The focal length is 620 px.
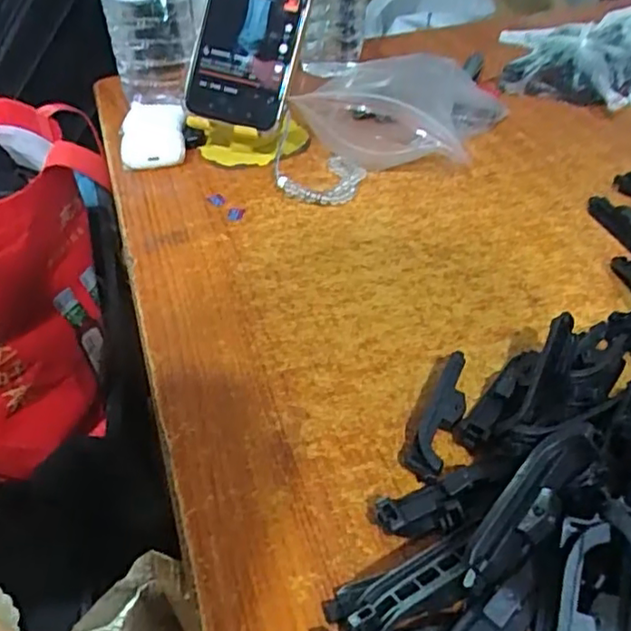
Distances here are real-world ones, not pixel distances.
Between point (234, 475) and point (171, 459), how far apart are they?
0.104ft

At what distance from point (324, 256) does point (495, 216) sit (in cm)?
13.0

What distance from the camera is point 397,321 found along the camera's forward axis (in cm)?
36.0

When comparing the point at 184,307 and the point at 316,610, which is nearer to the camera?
the point at 316,610

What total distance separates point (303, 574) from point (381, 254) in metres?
0.22

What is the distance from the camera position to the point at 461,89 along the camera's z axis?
1.719ft

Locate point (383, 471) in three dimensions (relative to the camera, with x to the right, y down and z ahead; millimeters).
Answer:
(31, 72, 285)

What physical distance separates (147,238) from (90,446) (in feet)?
1.00

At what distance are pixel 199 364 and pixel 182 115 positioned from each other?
259mm

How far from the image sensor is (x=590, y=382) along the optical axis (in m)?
0.28

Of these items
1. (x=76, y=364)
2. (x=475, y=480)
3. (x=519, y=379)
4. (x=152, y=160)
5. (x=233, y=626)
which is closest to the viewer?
(x=233, y=626)

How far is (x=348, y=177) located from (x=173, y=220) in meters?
0.13

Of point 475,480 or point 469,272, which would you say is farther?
point 469,272

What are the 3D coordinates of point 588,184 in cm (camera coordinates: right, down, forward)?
(20.7, -9.9, 47.0)

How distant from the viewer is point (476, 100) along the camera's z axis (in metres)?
0.54

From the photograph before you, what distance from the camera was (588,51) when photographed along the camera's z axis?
0.58 m

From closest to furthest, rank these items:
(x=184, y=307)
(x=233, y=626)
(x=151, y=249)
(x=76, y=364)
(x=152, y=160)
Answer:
(x=233, y=626) < (x=184, y=307) < (x=151, y=249) < (x=152, y=160) < (x=76, y=364)

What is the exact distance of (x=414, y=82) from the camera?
1.570ft

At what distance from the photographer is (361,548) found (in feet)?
0.85

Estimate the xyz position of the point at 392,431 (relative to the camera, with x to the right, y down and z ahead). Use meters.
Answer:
(0.037, 0.056, 0.302)

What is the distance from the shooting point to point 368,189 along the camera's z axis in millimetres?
471

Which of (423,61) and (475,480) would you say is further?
(423,61)

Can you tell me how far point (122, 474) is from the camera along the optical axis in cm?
62.0
